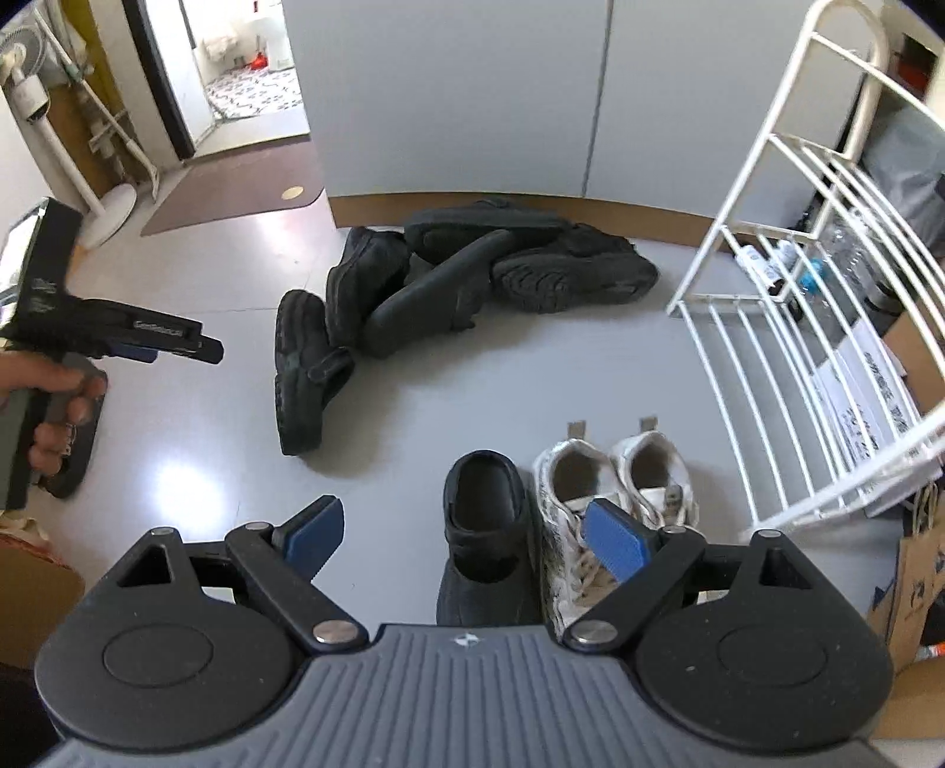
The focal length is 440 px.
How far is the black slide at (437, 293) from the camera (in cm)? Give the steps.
True size ≈ 9.7 cm
Opposite edges: (425, 274), (461, 329)
Size in pixels = sqrt((461 - 425)^2 + (329 - 274)^2) = 66 px
Distance = focal length * true size / size in pixels = 440 * 9.7 / 66 = 64.7 cm
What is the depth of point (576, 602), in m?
0.431
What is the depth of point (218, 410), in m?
0.637
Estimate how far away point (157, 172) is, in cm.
103.2
